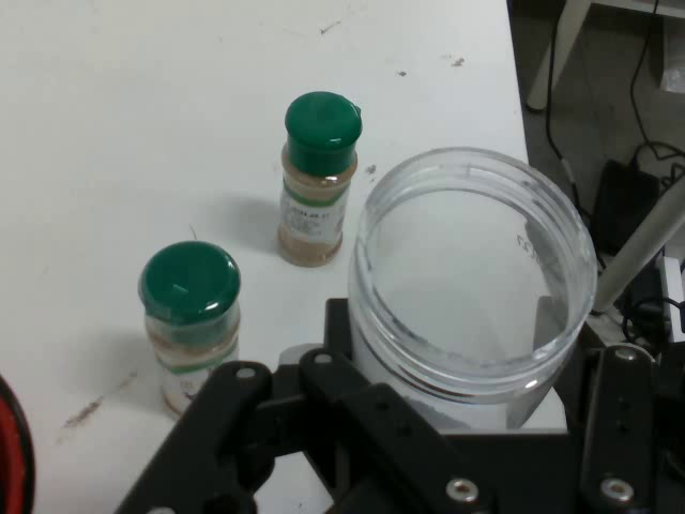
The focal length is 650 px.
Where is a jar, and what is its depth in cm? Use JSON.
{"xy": [188, 286], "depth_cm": 24.0}
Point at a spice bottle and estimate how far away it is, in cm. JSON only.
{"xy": [322, 120], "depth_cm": 29.8}
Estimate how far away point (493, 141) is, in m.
0.448
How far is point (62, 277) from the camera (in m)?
0.353
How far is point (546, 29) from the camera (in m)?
1.426
